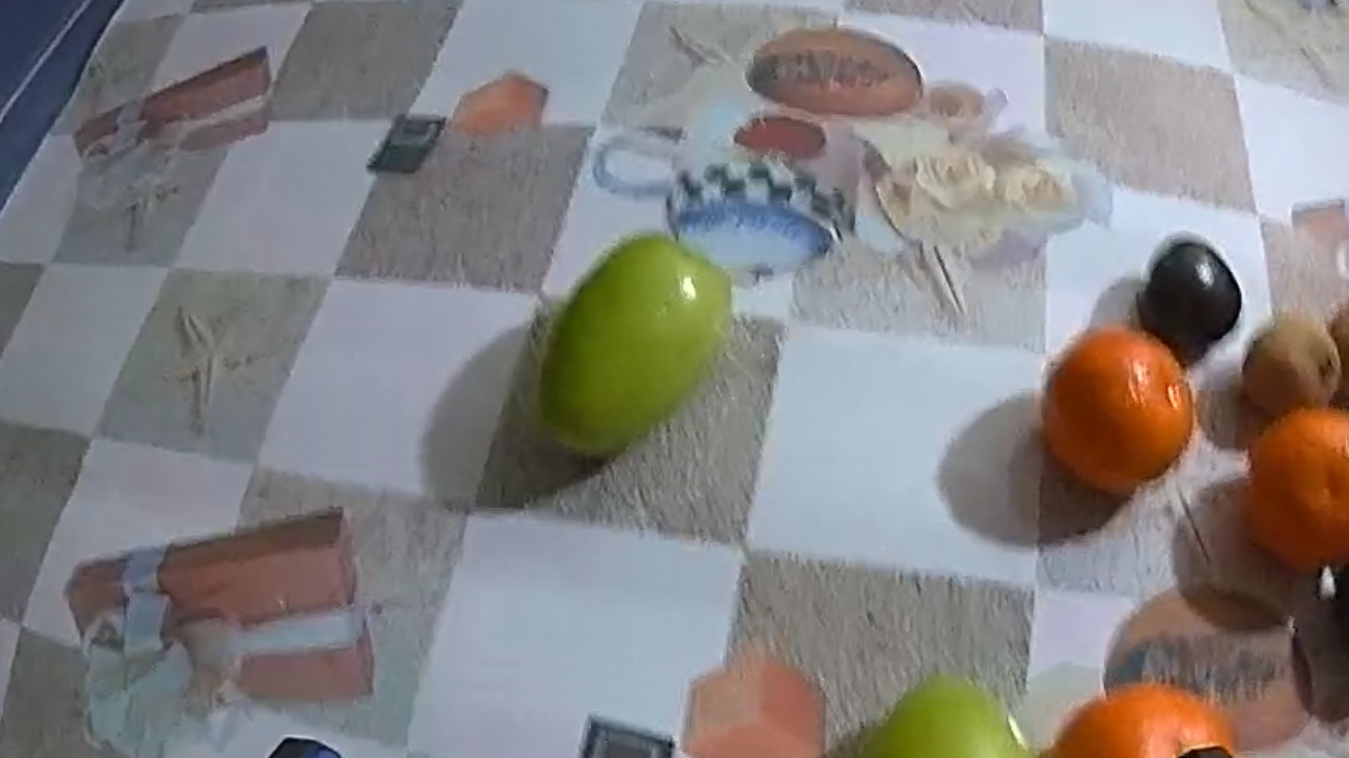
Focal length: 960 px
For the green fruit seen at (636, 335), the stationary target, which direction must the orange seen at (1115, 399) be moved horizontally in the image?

Left.

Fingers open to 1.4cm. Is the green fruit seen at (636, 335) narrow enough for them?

No.

